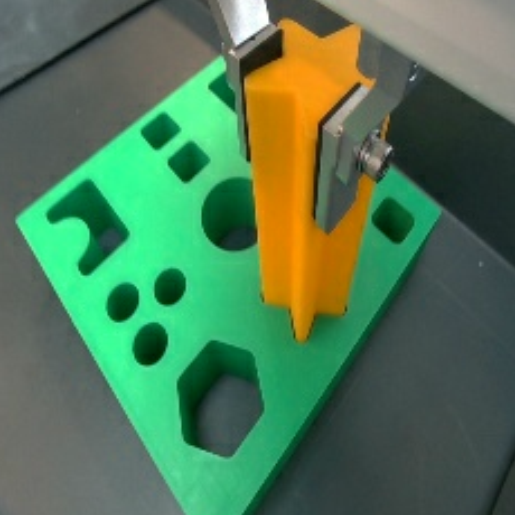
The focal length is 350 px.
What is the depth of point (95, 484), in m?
0.230
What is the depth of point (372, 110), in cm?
10.9
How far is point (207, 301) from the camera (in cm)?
23.1
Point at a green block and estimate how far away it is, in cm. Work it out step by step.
Pixel: (142, 242)
Edge pixels: (52, 191), (337, 377)
Apparent size = √((337 − 52)² + (377 − 191)²) = 340 px
True size ≈ 23.6 cm
Depth = focal length × true size / apparent size = 350 × 23.6 / 340 = 24.3 cm
